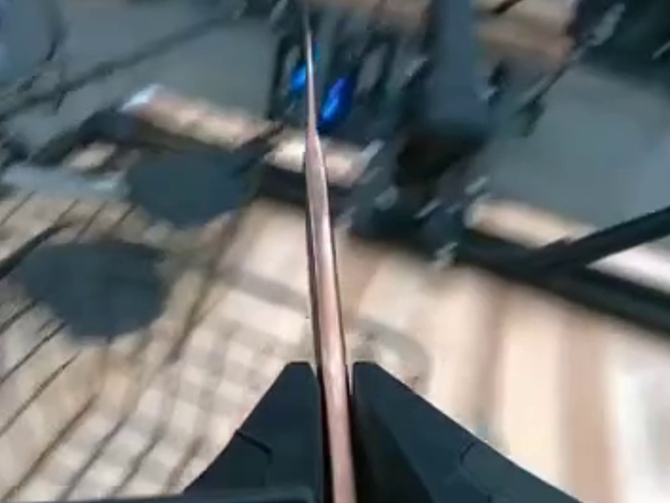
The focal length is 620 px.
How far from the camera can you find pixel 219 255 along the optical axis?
1.875 ft

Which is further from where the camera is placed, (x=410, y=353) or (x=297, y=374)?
(x=410, y=353)

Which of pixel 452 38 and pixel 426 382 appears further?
pixel 452 38

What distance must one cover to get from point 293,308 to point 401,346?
9.8 cm

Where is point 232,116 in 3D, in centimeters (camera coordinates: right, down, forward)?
(-14.2, -18.4, 84.6)

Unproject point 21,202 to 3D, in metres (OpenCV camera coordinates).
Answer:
(-0.297, -0.047, 0.565)

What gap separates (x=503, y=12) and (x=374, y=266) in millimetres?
1465

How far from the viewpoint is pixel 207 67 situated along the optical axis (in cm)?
331.7

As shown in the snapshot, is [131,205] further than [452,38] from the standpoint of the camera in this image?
No

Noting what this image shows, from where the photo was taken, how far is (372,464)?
0.273ft

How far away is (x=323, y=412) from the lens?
0.282 feet

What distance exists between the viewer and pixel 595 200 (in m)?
2.852

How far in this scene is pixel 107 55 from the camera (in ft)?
10.274

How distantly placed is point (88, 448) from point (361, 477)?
335 mm

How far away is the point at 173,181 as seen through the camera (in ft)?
1.693

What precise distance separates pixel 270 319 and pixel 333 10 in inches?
57.92

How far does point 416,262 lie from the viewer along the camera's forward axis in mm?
636

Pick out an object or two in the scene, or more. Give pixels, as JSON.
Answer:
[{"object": "copper utensil", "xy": [319, 264]}]
